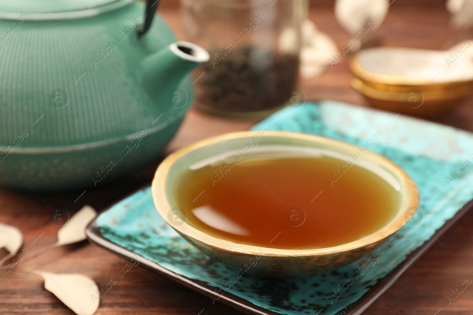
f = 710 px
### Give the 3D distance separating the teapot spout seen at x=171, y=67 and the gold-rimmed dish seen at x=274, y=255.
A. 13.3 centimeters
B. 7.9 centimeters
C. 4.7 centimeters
A. 13.3 centimeters

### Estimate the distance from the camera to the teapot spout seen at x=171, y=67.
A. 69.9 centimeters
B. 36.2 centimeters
B. 36.2 centimeters

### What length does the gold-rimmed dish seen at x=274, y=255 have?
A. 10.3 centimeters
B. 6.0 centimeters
A. 10.3 centimeters

